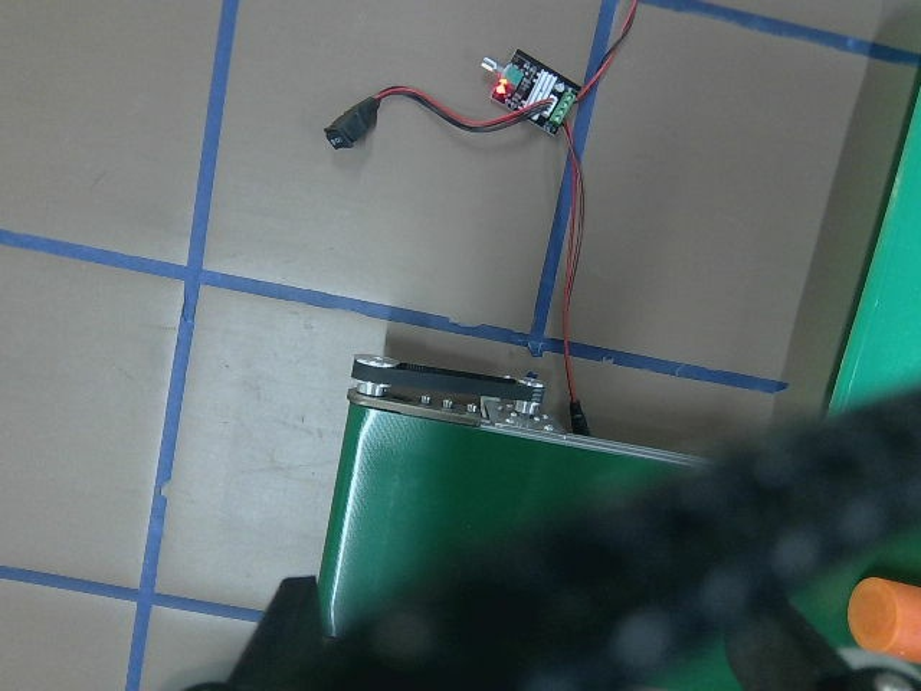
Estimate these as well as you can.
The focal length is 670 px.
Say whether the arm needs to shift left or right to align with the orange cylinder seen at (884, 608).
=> right
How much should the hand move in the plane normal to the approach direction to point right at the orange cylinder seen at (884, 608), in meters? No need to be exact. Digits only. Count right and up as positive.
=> (0.24, -0.12)
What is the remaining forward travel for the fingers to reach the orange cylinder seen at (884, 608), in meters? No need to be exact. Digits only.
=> 0.23
